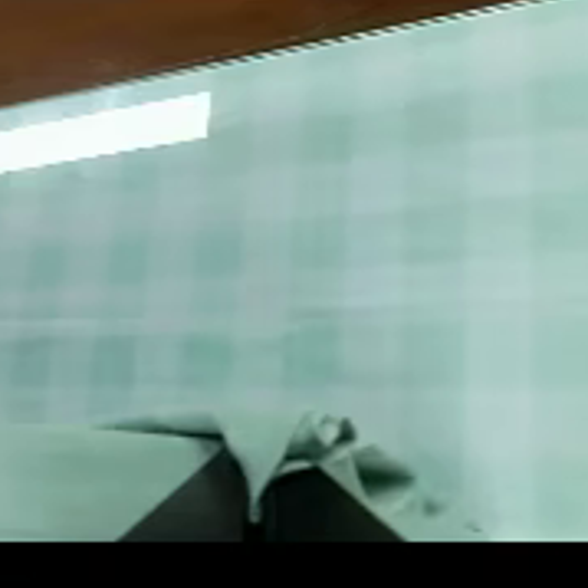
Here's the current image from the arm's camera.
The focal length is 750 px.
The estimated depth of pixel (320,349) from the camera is 48 centimetres.
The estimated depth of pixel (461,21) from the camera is 51 centimetres.
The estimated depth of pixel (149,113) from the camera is 60 centimetres.
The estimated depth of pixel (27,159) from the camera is 63 centimetres.
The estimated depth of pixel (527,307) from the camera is 44 centimetres.
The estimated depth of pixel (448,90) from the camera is 50 centimetres.
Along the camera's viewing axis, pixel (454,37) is 51 centimetres out.
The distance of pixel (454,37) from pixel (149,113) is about 24 centimetres.
